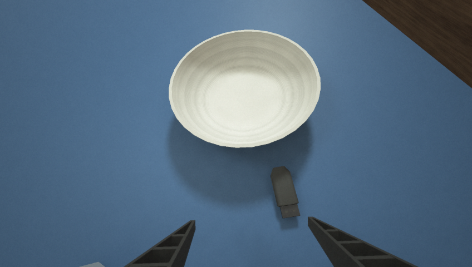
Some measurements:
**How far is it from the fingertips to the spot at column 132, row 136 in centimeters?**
15.8 centimetres.

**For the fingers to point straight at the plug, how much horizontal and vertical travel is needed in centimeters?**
3.1 centimetres to the right, 0.6 centimetres up.

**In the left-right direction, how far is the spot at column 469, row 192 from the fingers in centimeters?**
17.8 centimetres to the right.

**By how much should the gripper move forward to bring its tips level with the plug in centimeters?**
3.5 centimetres.

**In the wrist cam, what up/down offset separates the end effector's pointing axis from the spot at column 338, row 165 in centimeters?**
2.5 centimetres up.

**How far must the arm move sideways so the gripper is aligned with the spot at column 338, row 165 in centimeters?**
8.3 centimetres to the right.

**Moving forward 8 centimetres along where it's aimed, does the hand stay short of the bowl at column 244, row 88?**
Yes.

